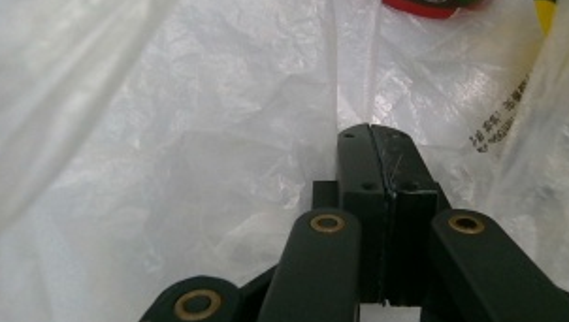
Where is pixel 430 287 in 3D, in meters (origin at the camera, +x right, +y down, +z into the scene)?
(0.028, 0.024, 0.076)

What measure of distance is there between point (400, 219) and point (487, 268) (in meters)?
0.02

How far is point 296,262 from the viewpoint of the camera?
0.06m

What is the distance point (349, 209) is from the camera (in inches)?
3.15

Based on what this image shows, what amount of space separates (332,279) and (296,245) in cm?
1.0

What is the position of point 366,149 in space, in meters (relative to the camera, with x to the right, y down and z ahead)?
(0.020, -0.003, 0.097)

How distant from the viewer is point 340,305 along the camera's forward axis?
5.4 cm

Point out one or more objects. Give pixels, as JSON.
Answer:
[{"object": "film", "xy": [345, 70]}]

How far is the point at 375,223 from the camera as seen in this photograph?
0.08 m

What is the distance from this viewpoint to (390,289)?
83 millimetres

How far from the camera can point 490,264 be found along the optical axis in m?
0.06

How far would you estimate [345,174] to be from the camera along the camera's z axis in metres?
0.09

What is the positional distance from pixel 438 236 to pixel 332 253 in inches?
0.73

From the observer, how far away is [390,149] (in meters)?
0.09
